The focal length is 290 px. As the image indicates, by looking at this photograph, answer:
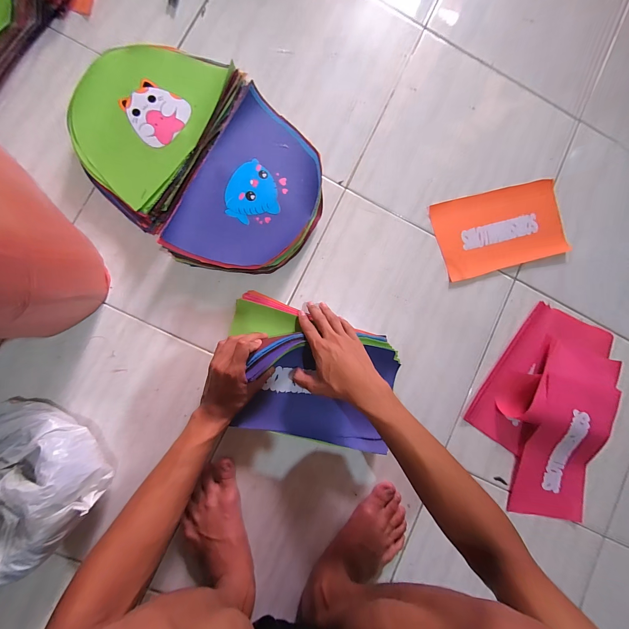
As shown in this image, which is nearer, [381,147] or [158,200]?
[158,200]

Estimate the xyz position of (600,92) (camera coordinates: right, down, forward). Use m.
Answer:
(0.650, -0.503, 0.655)

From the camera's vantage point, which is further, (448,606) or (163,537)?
(163,537)

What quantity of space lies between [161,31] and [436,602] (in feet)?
3.035

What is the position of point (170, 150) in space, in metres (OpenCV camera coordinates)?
(-0.244, -0.279, 0.490)

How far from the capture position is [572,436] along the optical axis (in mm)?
563

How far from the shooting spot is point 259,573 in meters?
0.501

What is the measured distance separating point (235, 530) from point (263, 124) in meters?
0.691

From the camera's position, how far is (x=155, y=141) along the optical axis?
486mm

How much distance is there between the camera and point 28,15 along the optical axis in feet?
1.576

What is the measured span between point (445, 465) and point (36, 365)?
661 mm

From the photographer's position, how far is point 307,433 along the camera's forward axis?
1.629 feet

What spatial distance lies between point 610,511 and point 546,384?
31.0cm

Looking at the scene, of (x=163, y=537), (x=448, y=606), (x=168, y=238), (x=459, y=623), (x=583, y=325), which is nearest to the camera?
(x=459, y=623)

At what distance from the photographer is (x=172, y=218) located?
1.550ft

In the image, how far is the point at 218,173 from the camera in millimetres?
494

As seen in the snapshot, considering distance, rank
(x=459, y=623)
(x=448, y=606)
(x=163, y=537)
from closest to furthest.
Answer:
(x=459, y=623)
(x=448, y=606)
(x=163, y=537)

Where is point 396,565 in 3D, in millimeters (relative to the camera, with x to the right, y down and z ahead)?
(154, 472, 542)

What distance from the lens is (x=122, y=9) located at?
537 mm

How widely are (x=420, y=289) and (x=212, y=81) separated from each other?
0.536m

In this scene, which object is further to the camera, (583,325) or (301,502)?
(583,325)

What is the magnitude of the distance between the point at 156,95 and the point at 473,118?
2.028 ft

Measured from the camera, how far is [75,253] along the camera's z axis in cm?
41.2
